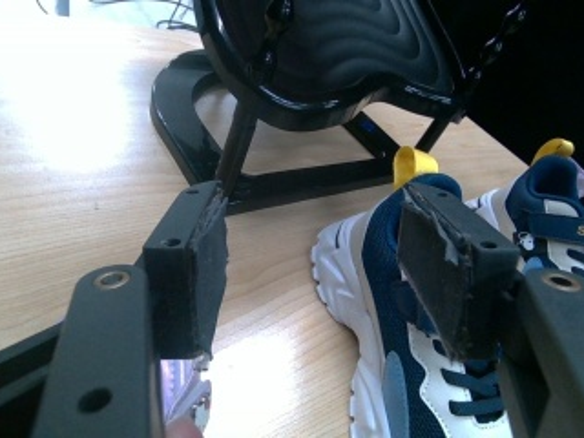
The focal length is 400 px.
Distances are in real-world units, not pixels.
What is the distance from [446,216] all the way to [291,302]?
18.9cm

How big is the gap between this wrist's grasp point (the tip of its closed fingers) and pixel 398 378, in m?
0.125

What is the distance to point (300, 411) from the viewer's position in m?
0.217

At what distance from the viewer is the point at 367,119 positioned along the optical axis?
1.612 feet

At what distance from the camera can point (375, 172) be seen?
1.336ft

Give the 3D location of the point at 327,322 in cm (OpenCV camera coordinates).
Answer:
(2.4, 6.9, 26.6)

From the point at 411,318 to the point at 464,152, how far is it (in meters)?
0.433

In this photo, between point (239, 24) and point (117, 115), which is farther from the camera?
point (117, 115)

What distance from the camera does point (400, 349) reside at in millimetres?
203

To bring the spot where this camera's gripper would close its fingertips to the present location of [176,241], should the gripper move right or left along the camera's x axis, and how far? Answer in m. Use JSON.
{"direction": "left", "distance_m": 0.032}

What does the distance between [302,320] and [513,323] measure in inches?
7.62

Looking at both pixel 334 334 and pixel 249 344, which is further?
pixel 334 334

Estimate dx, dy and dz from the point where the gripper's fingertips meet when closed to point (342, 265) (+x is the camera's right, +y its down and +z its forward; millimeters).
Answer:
(25, 29, 154)

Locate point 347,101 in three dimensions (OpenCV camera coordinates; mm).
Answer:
(38, -80, 269)

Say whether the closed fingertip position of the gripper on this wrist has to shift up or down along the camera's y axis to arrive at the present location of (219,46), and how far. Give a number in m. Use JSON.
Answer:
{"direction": "up", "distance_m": 0.104}

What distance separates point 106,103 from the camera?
1.133 ft

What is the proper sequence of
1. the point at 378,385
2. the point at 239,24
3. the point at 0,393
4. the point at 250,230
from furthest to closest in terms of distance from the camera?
the point at 250,230 > the point at 239,24 > the point at 378,385 > the point at 0,393

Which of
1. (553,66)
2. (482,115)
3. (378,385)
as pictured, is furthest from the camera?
(482,115)

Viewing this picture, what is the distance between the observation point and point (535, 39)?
3.087 ft

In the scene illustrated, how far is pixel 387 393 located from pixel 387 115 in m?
0.430

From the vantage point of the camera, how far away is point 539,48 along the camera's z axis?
3.058 ft

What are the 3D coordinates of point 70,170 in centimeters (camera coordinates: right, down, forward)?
(-15.7, -3.4, 27.8)

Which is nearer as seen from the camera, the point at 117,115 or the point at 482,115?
the point at 117,115

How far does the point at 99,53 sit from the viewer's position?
1.295 feet

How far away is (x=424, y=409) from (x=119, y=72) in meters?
0.385

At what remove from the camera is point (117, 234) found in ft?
0.834

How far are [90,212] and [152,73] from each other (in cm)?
20.8
